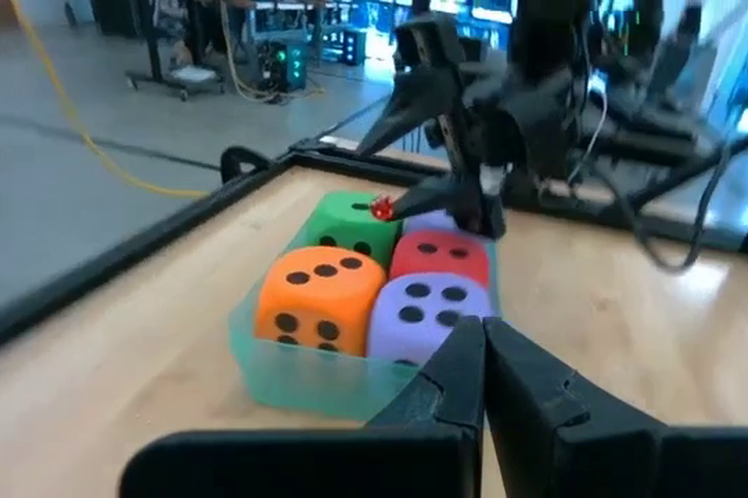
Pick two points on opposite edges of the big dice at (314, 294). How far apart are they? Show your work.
Real size ≈ 7.6 cm
Edge pixels: (261, 285), (372, 305)
Size in pixels = √((372 − 261)² + (305 − 285)²) = 113 px
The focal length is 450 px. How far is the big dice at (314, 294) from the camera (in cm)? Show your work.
Distance = focal length × real size ÷ size in pixels = 450 × 7.6 ÷ 113 = 30.3 cm
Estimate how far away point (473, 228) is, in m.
0.404
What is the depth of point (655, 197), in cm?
65.6
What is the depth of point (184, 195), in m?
2.423
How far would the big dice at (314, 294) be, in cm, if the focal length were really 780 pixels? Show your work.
Distance = focal length × real size ÷ size in pixels = 780 × 7.6 ÷ 113 = 52.5 cm
